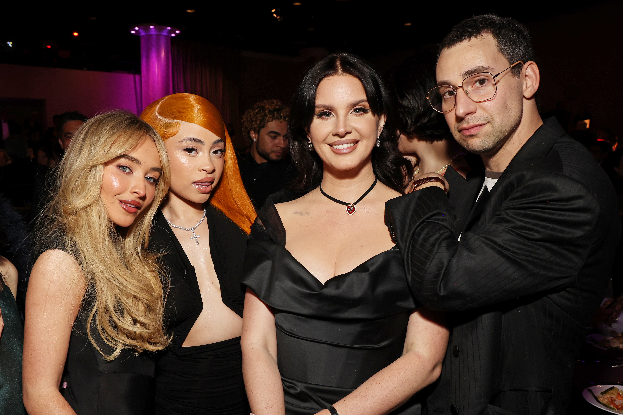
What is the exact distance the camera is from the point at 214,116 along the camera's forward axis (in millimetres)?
2084

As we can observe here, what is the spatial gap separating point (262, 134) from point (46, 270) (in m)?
3.07

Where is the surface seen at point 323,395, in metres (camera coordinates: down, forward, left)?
(0.64, 1.61, -0.04)

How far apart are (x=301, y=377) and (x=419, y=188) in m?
0.78

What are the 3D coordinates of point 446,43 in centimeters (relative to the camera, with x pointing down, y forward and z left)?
(-58, 167, -48)

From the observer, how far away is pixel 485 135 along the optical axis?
157cm

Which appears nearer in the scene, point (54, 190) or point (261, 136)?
point (54, 190)

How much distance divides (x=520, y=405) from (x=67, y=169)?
5.62 feet

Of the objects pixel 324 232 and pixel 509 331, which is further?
pixel 324 232

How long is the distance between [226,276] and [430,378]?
0.94 meters

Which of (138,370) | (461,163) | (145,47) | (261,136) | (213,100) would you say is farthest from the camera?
(213,100)

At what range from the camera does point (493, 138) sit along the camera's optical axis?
1.57 m

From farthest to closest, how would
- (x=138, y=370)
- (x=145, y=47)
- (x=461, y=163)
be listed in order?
(x=145, y=47) > (x=461, y=163) > (x=138, y=370)

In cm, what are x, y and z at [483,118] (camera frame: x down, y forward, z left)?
(-30, 156, -57)

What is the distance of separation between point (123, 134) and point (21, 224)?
1.91ft

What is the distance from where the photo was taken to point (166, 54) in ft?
33.0

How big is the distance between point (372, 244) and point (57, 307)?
1065 millimetres

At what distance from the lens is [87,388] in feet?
5.33

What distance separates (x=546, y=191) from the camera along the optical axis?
51.8 inches

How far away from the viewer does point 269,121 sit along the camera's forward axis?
4.44 metres

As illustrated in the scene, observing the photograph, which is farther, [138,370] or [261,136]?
[261,136]

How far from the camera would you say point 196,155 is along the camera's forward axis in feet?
6.64

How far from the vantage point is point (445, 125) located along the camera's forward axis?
7.18 ft
